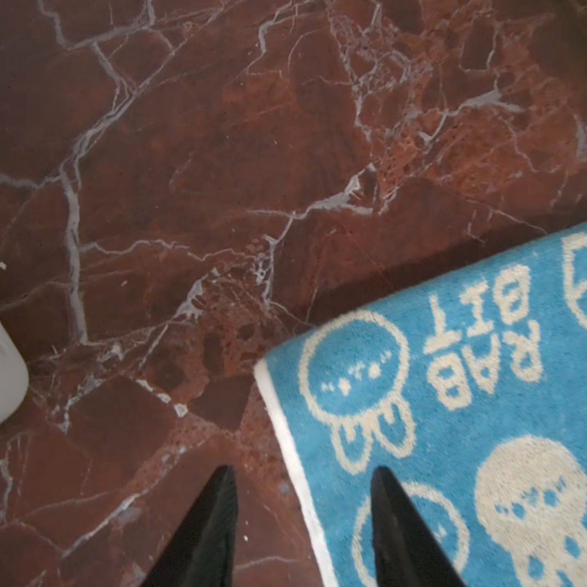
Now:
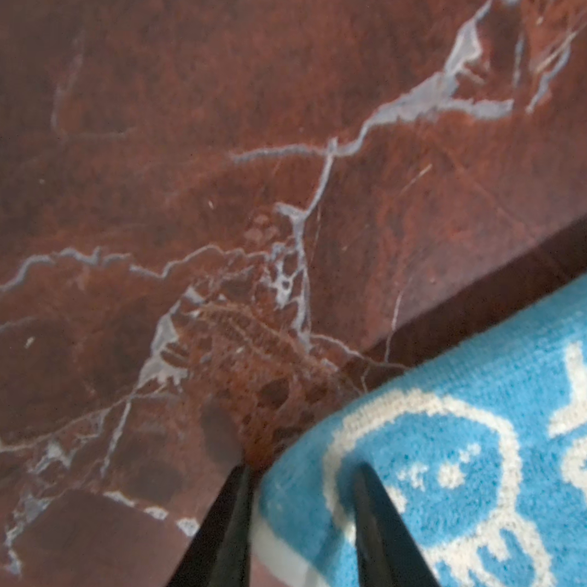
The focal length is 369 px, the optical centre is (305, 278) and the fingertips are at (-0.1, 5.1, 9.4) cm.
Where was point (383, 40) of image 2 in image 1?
[320, 176]
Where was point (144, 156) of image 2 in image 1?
[207, 204]
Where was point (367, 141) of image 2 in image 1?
[308, 214]
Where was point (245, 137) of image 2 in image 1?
[255, 204]
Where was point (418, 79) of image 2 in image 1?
[332, 193]
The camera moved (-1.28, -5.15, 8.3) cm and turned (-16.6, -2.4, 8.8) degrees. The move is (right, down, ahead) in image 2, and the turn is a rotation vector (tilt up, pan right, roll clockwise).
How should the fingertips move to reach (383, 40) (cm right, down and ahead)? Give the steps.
Same point in image 1: (320, 176)
Lens distortion: small
Without the rotation = (320, 176) rotated by (16.6, 2.4, -8.8) degrees = (312, 44)
Parallax in x = 312 - 383 = -71 px
Pixels from centre = 312 - 305 = 7 px
Depth = (focal length × move right - pixels from centre × move ahead) / parallax = (369 × (-1.28) - 7 × 8.3) / (-71) = (-472.32 - 58.1) / (-71) = -530.42 / (-71) = 7.5 cm
Right of the camera ≈ 1.6 cm
Down from the camera ≈ -4.5 cm
Offset = (right, down, depth) - fingertips = (1.6, -4.5, 7.5) - (-0.1, 5.1, 9.4) = (1.7, -9.6, -1.9) cm
Between the fingers? no
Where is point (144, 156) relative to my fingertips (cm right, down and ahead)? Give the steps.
Same point in image 1: (207, 204)
Lens distortion: small
Without the rotation = (207, 204) rotated by (16.6, 2.4, -8.8) degrees = (195, 101)
Parallax in y = 101 - 156 = -55 px
Pixels from centre = 101 - 278 = -177 px
Depth = (focal length × move down - pixels from centre × move ahead) / parallax = (369 × (-5.15) - (-177) × 8.3) / (-55) = (-1900.35 - (-1469.1)) / (-55) = -431.25 / (-55) = 7.8 cm
Right of the camera ≈ -3.4 cm
Down from the camera ≈ -2.4 cm
Offset = (right, down, depth) - fingertips = (-3.4, -2.4, 7.8) - (-0.1, 5.1, 9.4) = (-3.3, -7.5, -1.6) cm
Between the fingers? no
